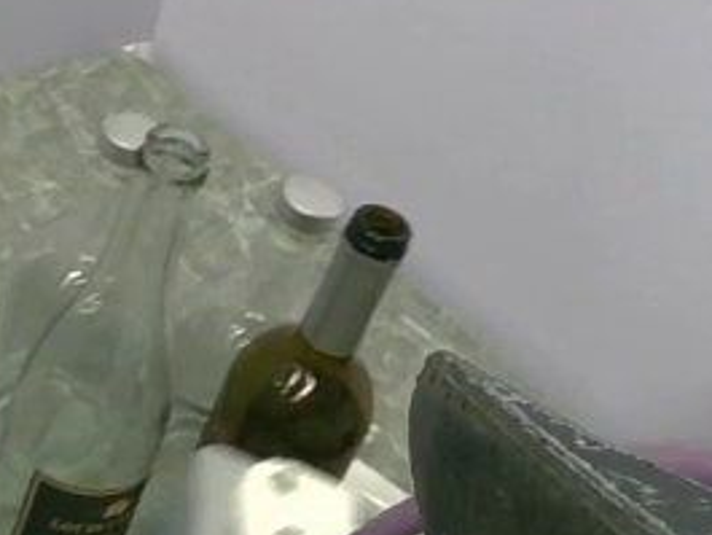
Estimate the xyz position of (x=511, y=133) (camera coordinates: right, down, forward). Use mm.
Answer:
(115, -105, 935)

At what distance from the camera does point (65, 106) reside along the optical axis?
3.283ft

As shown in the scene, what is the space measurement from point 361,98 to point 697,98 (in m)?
0.278

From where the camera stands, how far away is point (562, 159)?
0.917m

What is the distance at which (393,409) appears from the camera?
0.867 m

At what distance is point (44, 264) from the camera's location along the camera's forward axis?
638 millimetres

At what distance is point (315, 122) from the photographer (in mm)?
1047

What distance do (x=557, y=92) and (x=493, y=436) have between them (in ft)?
2.644

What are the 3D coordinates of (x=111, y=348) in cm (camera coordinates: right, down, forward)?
(-11.5, 3.8, 53.4)

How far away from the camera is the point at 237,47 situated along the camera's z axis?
3.516ft

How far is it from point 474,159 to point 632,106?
138 millimetres

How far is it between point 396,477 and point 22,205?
34.8 centimetres

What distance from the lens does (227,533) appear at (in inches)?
10.31

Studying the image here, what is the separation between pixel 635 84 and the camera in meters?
0.866

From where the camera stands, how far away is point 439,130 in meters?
0.975

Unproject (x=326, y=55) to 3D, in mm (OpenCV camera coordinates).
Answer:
(-29, -184, 1017)
